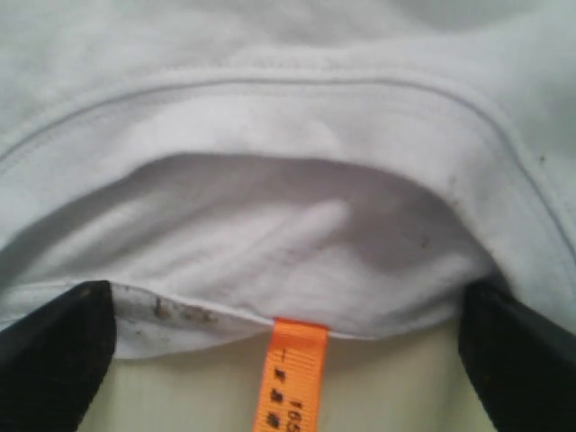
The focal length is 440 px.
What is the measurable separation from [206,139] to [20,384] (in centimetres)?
6.0

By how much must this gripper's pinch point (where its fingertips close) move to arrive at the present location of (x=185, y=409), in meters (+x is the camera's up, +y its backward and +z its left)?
(-0.031, -0.012, 0.031)

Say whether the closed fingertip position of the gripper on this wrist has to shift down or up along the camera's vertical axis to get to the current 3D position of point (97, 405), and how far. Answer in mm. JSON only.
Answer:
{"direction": "down", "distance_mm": 29}

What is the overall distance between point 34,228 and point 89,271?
17 millimetres

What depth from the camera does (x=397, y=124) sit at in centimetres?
10.3

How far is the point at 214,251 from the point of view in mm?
111

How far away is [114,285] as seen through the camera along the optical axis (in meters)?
0.113

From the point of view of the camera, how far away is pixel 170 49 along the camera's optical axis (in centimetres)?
10.9

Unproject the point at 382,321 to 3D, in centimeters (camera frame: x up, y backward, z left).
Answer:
(-3.2, -11.3, -2.5)

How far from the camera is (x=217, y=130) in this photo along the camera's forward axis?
104 millimetres

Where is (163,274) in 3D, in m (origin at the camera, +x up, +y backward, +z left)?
(-0.020, -0.112, 0.031)

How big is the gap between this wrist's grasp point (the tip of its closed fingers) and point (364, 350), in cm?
2.5

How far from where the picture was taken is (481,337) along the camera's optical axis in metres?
0.108

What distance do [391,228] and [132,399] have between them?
0.090m

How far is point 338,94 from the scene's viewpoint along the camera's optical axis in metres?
0.105

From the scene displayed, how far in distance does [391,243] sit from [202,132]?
0.178ft

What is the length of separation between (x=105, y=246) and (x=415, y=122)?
8.1 centimetres

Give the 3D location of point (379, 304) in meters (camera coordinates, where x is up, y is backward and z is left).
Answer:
(-0.027, -0.112, -0.023)

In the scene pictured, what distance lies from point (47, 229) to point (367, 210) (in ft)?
0.260

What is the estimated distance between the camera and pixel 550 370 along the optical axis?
0.084 meters

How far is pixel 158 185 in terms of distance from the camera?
109 mm

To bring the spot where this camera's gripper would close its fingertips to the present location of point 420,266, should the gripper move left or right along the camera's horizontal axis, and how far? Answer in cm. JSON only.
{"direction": "right", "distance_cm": 3.2}
